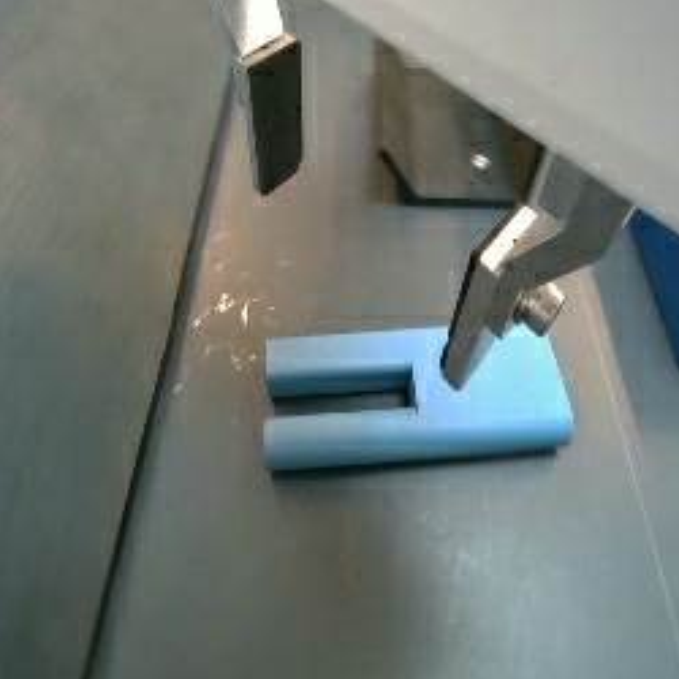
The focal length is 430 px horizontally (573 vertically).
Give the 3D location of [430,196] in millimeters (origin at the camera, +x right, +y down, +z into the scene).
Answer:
(62, -73, 290)

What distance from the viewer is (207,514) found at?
20.5cm

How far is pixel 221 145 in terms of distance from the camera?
1.066 ft

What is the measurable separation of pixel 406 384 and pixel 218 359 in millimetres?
106

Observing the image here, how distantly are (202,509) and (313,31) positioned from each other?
13.41 inches

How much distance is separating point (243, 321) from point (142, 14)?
189 millimetres

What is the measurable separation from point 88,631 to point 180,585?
3.8 centimetres

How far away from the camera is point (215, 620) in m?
0.186

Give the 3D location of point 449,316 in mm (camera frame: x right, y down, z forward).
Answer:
(66, -10, 256)

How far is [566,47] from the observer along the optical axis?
0.195ft

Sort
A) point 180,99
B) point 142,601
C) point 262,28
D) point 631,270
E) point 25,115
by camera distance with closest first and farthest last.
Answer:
point 262,28, point 142,601, point 25,115, point 631,270, point 180,99

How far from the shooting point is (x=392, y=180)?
0.307 meters

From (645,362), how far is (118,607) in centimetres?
29.0

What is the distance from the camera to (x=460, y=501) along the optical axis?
20.9cm

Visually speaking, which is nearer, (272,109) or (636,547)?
(272,109)

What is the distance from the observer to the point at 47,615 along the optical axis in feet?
0.545

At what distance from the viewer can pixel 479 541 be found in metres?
0.201

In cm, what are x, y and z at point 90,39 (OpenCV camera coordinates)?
(-15.4, -14.0, 25.8)

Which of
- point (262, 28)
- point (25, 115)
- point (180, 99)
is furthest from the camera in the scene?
point (180, 99)

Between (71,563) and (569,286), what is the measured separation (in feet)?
0.946

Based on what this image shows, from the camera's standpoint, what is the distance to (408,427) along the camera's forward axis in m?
0.204

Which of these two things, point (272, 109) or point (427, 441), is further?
point (427, 441)

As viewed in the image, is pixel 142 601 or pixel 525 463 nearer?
pixel 142 601
